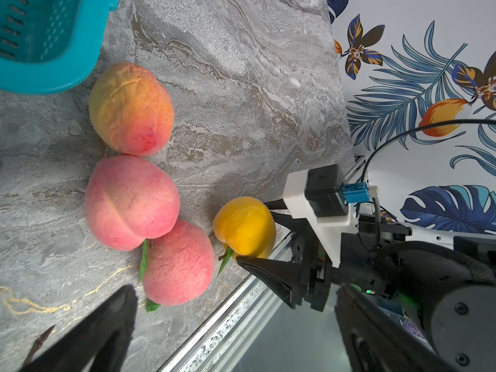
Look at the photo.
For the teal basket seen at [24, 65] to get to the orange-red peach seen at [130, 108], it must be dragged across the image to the right.
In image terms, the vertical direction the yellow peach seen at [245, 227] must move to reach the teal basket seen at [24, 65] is up.
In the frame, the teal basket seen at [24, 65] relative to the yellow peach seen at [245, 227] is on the left.
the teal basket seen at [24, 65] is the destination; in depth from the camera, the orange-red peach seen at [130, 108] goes closer
